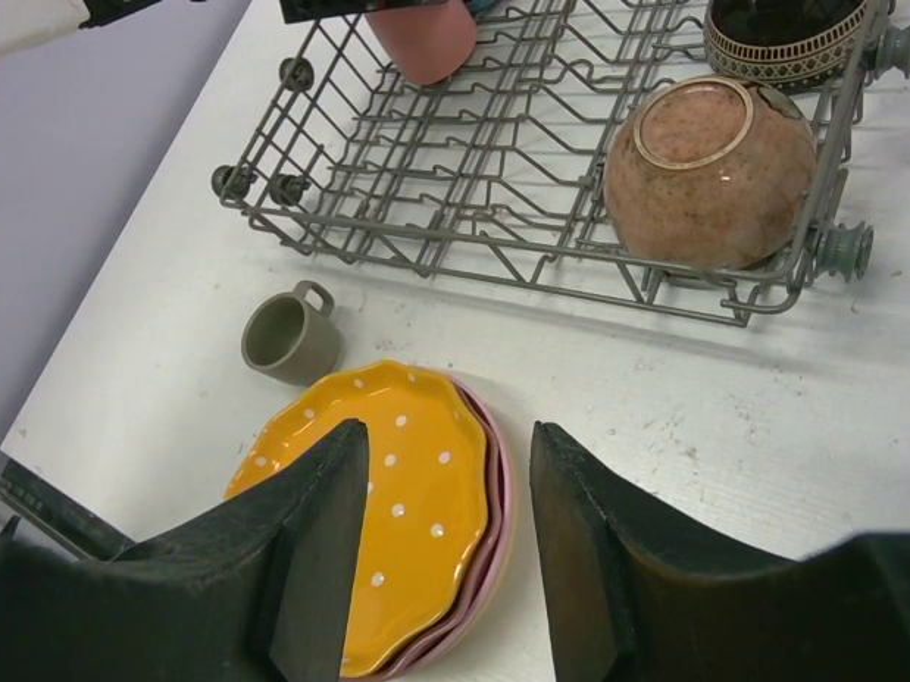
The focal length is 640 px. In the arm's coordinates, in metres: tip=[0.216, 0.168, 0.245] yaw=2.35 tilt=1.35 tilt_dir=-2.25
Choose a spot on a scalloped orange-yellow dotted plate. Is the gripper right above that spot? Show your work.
Scalloped orange-yellow dotted plate: pixel (424, 528)
Where the gripper would land: (665, 559)
Gap right in the image ≈ -0.122 m
Gap up in the image ≈ 0.020 m
Image right, in the arm's axes = (cos(yaw), sin(yaw)) = (cos(2.35), sin(2.35)) = (-0.703, 0.711)
Image up, in the arm's axes = (-sin(yaw), cos(yaw)) = (-0.711, -0.703)
Move = gap right · image right + gap up · image up = -0.122 · (-0.703, 0.711) + 0.020 · (-0.711, -0.703) = (0.072, -0.101) m
Target = tip + move = (0.216, 0.168) + (0.072, -0.101) = (0.288, 0.067) m
Distance to move = √(0.072² + (-0.101)²) = 0.124 m
Lined up (within 0.02 m)? 0.124 ≥ 0.02, so no
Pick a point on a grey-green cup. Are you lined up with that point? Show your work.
Grey-green cup: pixel (271, 349)
Where the gripper would land: (665, 559)
Gap right in the image ≈ -0.285 m
Gap up in the image ≈ 0.181 m
Image right, in the arm's axes = (cos(yaw), sin(yaw)) = (cos(2.35), sin(2.35)) = (-0.703, 0.711)
Image up, in the arm's axes = (-sin(yaw), cos(yaw)) = (-0.711, -0.703)
Move = gap right · image right + gap up · image up = -0.285 · (-0.703, 0.711) + 0.181 · (-0.711, -0.703) = (0.072, -0.330) m
Target = tip + move = (0.216, 0.168) + (0.072, -0.330) = (0.288, -0.162) m
Distance to move = √(0.072² + (-0.330)²) = 0.338 m
Lined up (within 0.02 m)? 0.338 ≥ 0.02, so no
